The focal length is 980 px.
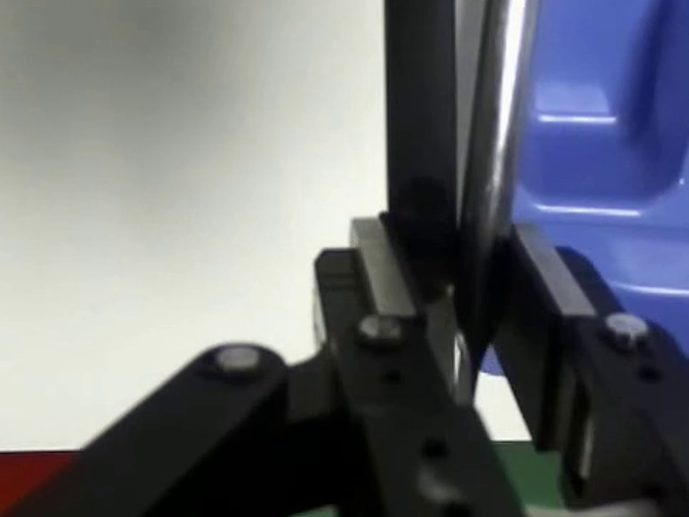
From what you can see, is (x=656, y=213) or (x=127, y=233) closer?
(x=656, y=213)

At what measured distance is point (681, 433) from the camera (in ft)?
0.341

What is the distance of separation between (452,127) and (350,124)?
0.811ft

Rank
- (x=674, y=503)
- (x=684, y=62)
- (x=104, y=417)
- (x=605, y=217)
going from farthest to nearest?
1. (x=104, y=417)
2. (x=605, y=217)
3. (x=684, y=62)
4. (x=674, y=503)

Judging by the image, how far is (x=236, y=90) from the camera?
1.305 feet

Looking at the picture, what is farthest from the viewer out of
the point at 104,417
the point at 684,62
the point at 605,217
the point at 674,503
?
the point at 104,417

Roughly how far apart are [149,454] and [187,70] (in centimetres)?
30.7

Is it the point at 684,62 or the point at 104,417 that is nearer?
the point at 684,62

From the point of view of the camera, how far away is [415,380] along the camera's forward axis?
0.383 ft

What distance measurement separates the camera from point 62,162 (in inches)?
16.83

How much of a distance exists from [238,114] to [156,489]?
1.048ft

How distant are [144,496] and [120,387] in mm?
444

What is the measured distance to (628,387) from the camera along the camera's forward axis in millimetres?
119

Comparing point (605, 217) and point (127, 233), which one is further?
point (127, 233)

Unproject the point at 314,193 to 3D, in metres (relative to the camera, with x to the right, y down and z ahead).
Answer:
(-0.014, -0.029, 0.432)

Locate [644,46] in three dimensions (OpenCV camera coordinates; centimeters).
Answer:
(11.1, -8.0, 37.1)

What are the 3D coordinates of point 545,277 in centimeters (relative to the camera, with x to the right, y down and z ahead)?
(2.9, 0.3, 14.9)

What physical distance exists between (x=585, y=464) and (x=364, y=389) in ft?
0.114

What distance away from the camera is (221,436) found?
0.354 ft

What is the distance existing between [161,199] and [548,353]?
32.0 cm

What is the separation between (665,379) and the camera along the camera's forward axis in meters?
0.123

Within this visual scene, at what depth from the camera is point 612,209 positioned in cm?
38.0

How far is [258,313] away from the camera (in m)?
0.485
